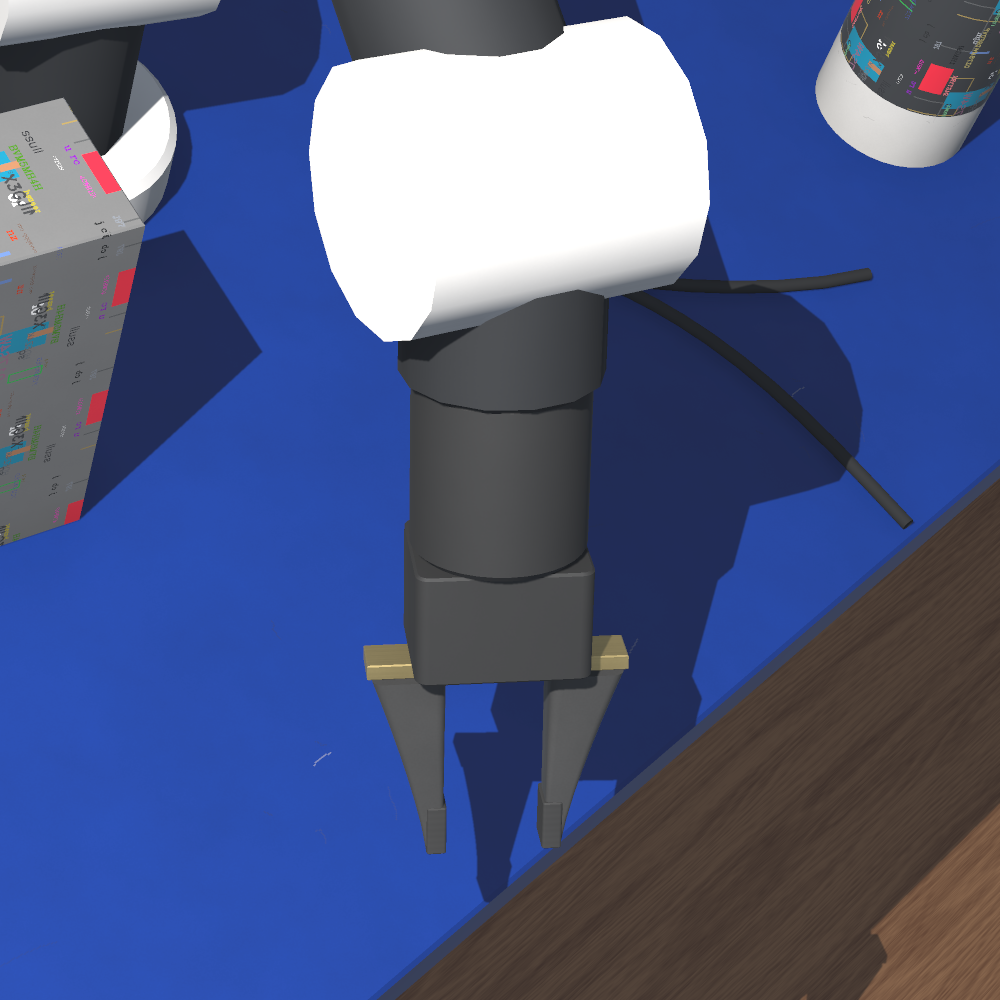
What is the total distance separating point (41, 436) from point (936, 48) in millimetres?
539

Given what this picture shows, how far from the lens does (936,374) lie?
1.391 meters

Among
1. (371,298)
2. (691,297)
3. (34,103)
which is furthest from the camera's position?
(691,297)

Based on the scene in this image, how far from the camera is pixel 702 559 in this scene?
1282mm

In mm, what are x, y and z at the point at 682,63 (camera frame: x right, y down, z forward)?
(99, -237, 1480)

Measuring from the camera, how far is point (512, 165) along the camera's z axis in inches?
34.21

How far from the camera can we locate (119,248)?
1.055m

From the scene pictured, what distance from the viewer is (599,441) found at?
130.9cm

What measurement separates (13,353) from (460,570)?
0.231 meters

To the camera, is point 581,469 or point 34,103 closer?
point 581,469

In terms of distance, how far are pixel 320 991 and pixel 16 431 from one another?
260mm

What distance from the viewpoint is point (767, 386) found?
53.16 inches

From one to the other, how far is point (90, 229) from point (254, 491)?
22.5cm

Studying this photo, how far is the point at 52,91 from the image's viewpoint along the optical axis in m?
1.237

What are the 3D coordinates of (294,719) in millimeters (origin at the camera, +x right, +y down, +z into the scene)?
(-88, 94, 1174)

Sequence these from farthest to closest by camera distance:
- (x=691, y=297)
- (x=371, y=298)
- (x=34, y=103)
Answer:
(x=691, y=297) > (x=34, y=103) > (x=371, y=298)

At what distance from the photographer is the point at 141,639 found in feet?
3.866

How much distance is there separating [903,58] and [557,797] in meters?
0.559

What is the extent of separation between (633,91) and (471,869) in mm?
393

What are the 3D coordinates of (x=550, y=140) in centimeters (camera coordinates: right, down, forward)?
(1.6, -11.5, 87.6)

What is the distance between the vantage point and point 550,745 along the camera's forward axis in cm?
100.9

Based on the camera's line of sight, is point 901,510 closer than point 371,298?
No
